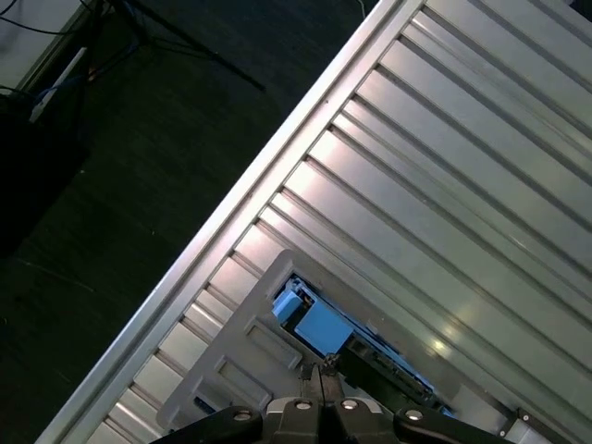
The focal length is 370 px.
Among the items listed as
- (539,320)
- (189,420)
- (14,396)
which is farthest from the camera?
(14,396)

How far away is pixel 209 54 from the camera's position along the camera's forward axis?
1.07 metres

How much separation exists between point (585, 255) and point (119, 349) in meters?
0.47

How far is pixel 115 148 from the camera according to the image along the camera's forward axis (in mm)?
1168

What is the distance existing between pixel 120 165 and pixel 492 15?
1.10 m

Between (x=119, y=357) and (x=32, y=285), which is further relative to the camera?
(x=32, y=285)

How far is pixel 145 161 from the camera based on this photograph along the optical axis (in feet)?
3.83

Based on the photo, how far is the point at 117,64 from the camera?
1.09 metres

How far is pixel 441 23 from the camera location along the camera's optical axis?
1.220 feet

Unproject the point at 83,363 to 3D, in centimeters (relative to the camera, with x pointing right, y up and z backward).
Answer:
(-65.6, -42.6, -111.8)

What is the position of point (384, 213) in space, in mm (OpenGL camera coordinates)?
(88, 13, -364)

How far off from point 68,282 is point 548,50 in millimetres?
1283

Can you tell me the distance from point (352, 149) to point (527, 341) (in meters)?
0.26

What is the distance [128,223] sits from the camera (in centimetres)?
115.0

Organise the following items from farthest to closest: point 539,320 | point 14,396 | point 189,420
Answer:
point 14,396
point 539,320
point 189,420

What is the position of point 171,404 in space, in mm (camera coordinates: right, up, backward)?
(-117, -168, -341)

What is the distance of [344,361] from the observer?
0.20 meters

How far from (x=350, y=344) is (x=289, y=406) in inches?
3.88

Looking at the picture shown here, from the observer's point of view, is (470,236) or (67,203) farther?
(67,203)

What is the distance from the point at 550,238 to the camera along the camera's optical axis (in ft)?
1.20

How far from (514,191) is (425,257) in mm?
114

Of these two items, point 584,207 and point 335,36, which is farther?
point 335,36

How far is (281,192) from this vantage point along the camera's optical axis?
1.207ft
